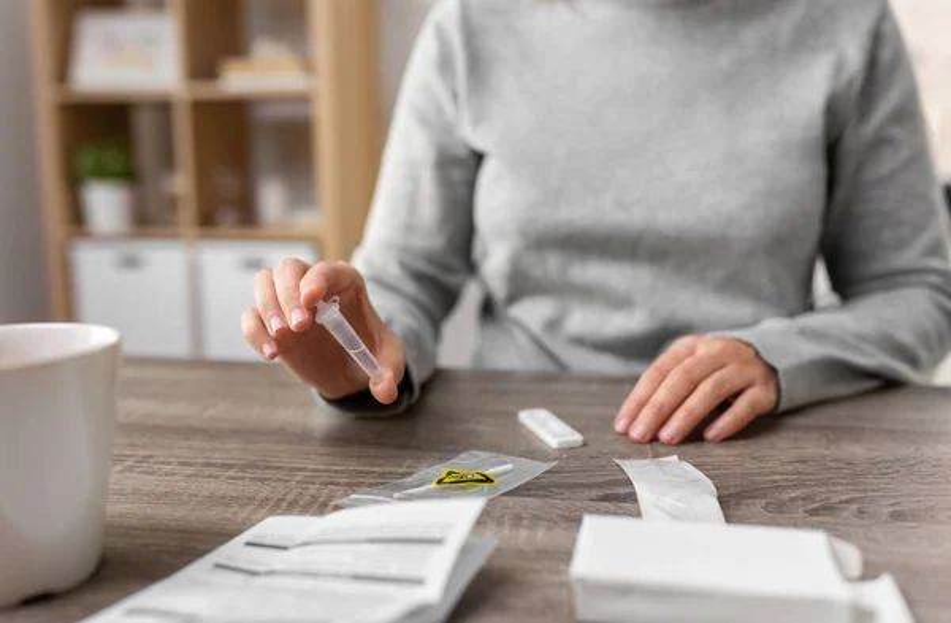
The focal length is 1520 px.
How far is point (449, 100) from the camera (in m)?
2.249
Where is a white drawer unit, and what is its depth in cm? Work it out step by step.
Position in the image: (137, 294)
Edge pixels: (73, 241), (192, 343)
Size in pixels = sqrt((192 - 73)**2 + (343 - 241)**2) = 157 px
Actual size ~ 42.0 cm
Depth = focal length * actual size / size in pixels = 1520 * 42.0 / 157 = 406.6 cm
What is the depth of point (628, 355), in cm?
222.1
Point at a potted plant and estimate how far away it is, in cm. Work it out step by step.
Position in the image: (106, 187)
Edge pixels: (102, 143), (111, 232)
Size in pixels = sqrt((111 - 102)**2 + (232 - 143)**2) = 89 px
Actual size ~ 24.0 cm
Depth = focal length * actual size / size in pixels = 1520 * 24.0 / 89 = 409.9 cm
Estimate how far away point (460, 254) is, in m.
2.284
